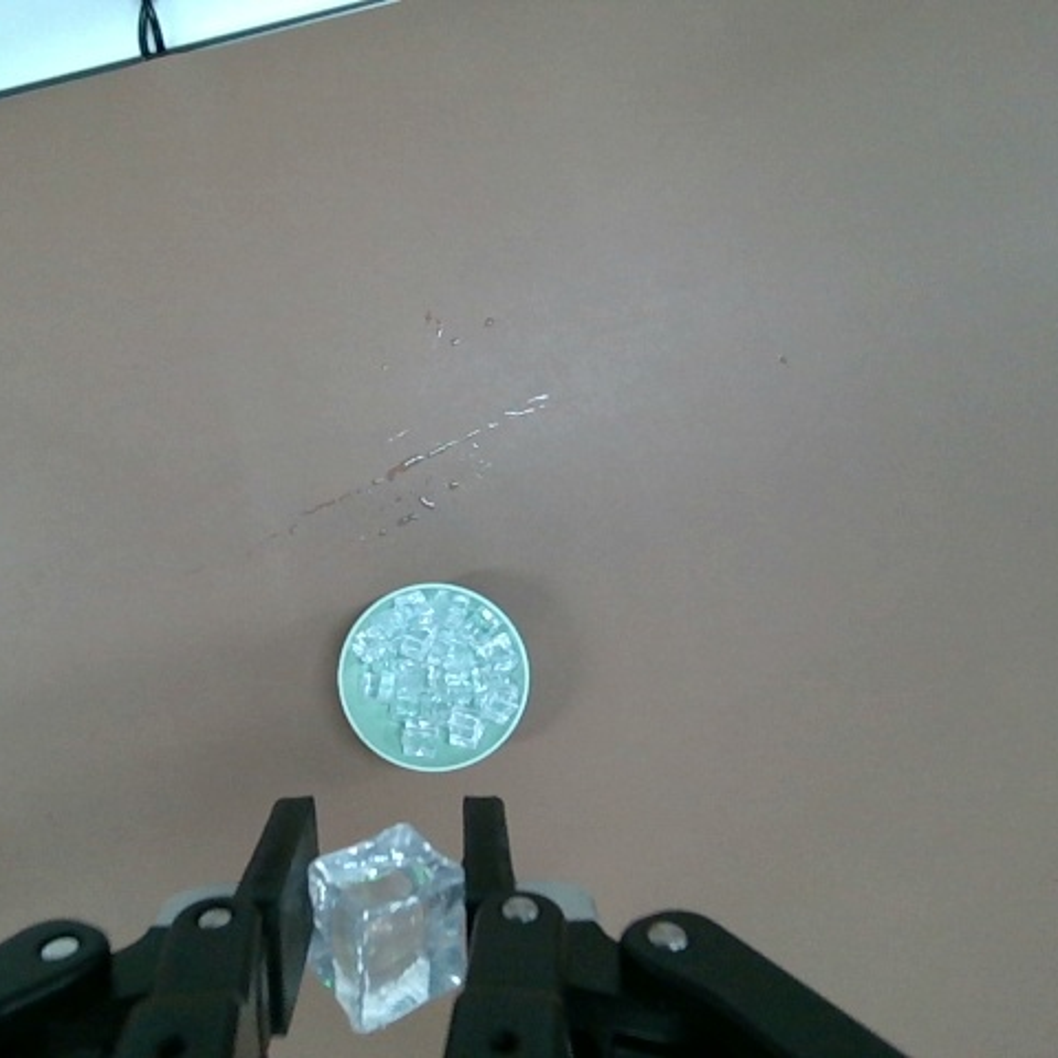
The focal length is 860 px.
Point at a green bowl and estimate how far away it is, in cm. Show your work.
Pixel: (435, 673)
Opposite edges: (338, 678), (530, 678)
Size in pixels = 530 − 338 = 192 px
Actual size ≈ 13.7 cm
Depth = focal length × actual size / size in pixels = 860 × 13.7 / 192 = 61.4 cm
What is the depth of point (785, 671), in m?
0.65
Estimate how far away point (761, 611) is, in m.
0.65
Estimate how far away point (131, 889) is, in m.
0.66
